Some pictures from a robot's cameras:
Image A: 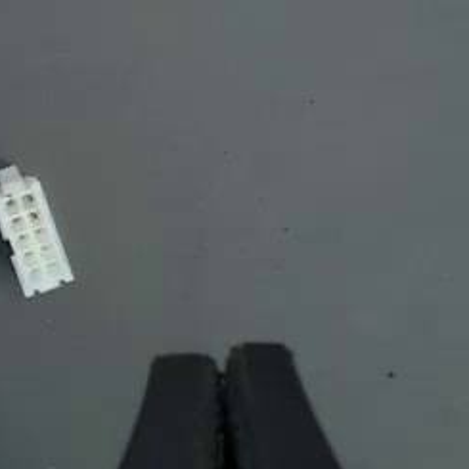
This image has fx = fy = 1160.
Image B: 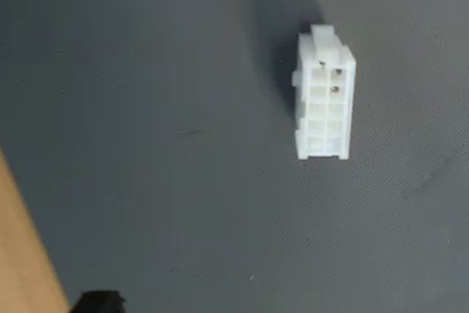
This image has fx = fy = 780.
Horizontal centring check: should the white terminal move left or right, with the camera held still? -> Left.
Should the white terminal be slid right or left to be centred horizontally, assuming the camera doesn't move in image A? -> Right.
